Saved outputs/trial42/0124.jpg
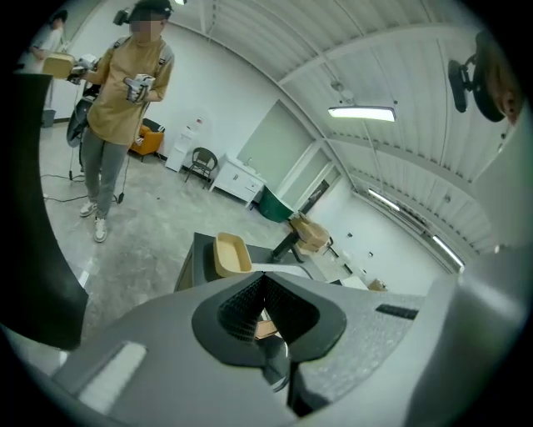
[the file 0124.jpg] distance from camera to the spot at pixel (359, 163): 10.1 feet
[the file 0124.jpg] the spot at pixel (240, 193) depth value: 9.1 feet
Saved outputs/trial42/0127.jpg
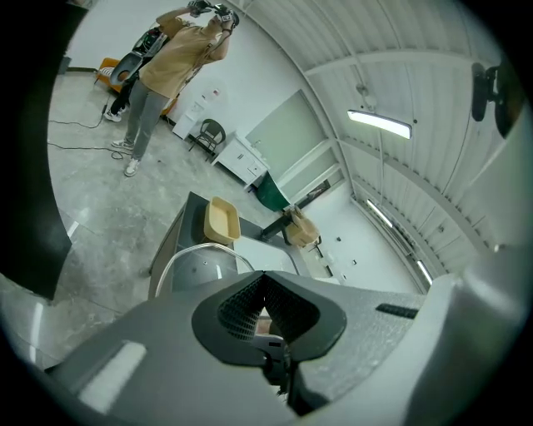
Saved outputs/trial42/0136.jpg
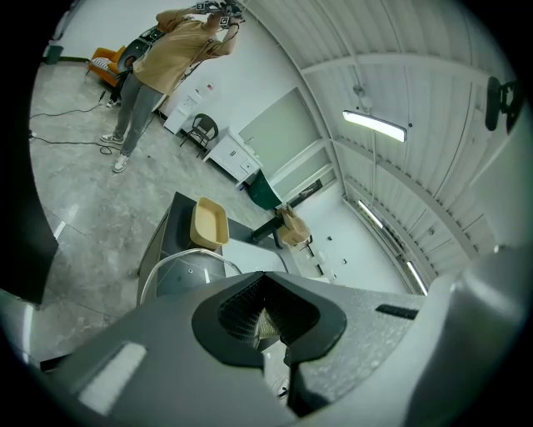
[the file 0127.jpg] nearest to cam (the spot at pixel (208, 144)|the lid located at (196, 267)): The lid located at (196, 267)
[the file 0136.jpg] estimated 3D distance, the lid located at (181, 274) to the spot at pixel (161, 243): 0.3 feet
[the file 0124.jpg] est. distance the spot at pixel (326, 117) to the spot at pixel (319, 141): 2.6 feet
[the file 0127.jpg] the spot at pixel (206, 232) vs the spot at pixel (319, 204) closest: The spot at pixel (206, 232)
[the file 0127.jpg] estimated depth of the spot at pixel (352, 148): 9.2 feet
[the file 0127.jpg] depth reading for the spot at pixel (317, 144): 10.6 feet
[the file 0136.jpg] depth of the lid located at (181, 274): 0.8 feet
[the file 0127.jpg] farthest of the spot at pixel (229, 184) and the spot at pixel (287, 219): The spot at pixel (229, 184)
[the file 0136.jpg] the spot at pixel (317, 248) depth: 15.6 feet
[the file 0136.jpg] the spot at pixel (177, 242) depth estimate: 0.9 feet
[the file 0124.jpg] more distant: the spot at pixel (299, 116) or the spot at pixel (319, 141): The spot at pixel (319, 141)
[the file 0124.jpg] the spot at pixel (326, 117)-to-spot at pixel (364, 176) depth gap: 3.0 feet
